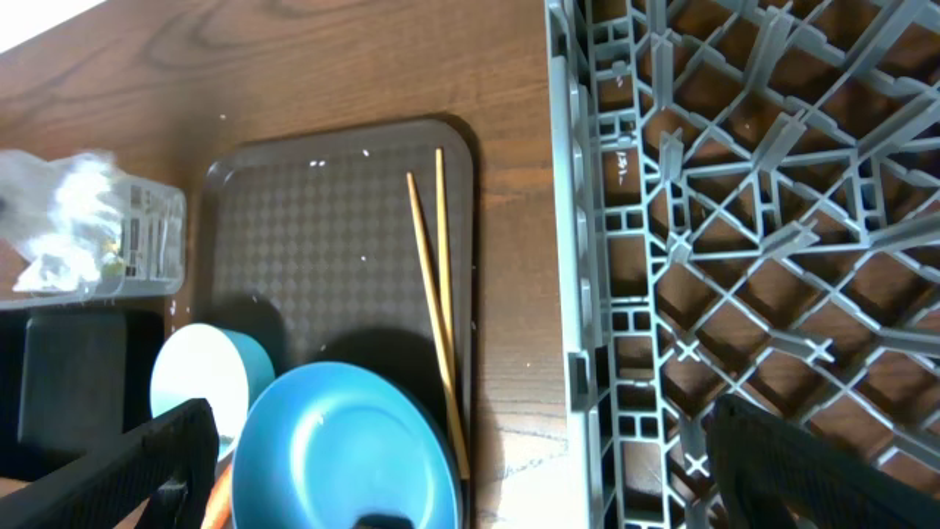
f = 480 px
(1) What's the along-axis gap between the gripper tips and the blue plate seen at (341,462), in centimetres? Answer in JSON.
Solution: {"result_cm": 22.1}
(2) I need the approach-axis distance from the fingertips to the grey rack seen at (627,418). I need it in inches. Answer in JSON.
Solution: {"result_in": 6.5}
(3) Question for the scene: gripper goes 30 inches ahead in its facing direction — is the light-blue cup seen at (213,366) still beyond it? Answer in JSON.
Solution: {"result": false}
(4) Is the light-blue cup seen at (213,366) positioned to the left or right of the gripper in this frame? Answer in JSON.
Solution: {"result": "left"}
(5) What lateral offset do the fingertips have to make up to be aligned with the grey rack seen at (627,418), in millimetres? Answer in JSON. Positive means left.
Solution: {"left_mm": -104}
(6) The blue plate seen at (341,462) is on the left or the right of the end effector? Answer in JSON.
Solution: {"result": "left"}
